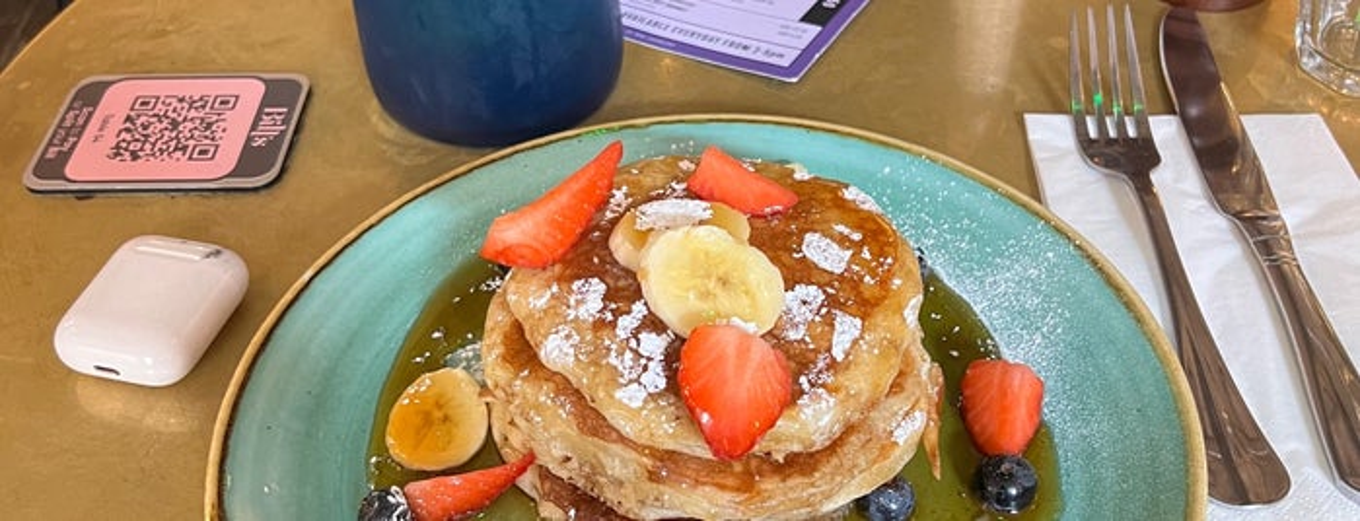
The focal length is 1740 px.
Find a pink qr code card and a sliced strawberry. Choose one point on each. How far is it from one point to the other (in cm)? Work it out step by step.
Pink qr code card: pixel (170, 133), depth: about 60.7 cm
Sliced strawberry: pixel (553, 216), depth: about 48.3 cm
Gap in the image plane: about 14.6 cm
Depth gap = 60.7 - 48.3 = 12.4 cm
Distance = sqrt(gap in the image plane^2 + depth gap^2) = sqrt(14.6^2 + 12.4^2) = 19.2 cm
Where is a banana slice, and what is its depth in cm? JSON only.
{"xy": [709, 280], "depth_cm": 44.7}
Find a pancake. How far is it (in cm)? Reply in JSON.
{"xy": [812, 325], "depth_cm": 46.1}
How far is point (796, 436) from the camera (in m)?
0.45
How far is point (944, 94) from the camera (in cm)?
63.7
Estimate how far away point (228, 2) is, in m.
0.69
